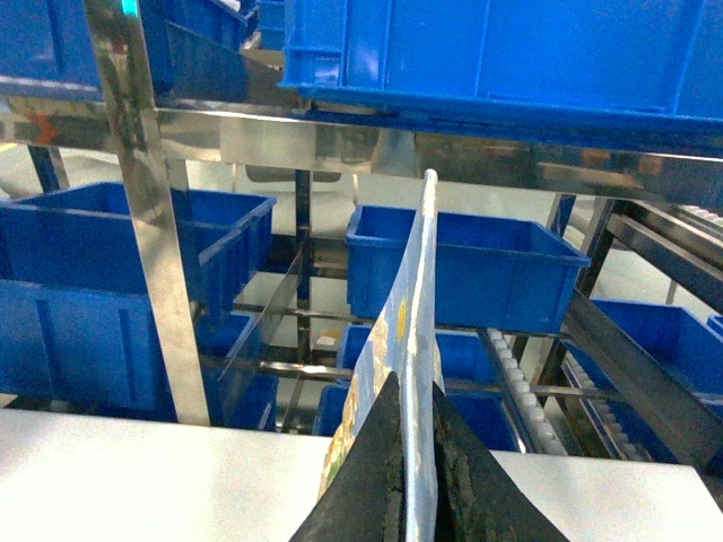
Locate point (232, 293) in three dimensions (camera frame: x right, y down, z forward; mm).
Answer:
(-265, 19, 874)

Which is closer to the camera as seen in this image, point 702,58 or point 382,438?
point 382,438

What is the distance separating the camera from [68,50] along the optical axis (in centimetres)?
58.0

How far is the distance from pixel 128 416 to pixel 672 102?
2.225 feet

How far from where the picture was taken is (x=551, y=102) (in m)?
0.32

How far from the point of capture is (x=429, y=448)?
0.08 meters

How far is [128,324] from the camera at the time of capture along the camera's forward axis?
0.54 m

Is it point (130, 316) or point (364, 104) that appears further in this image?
point (130, 316)

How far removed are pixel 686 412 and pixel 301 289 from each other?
86.5 centimetres

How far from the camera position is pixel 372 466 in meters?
0.07

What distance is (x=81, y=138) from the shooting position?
339mm

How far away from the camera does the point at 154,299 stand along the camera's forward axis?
1.373 ft

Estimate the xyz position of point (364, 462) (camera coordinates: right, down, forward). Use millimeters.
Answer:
(-1, 28, 71)

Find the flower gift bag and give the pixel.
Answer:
[406, 328]

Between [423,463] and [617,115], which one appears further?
[617,115]

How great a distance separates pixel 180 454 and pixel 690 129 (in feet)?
1.78

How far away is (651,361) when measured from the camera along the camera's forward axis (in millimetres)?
749

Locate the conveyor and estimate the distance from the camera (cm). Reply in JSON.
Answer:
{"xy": [522, 390], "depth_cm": 73.5}

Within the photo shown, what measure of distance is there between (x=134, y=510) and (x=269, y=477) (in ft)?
0.41
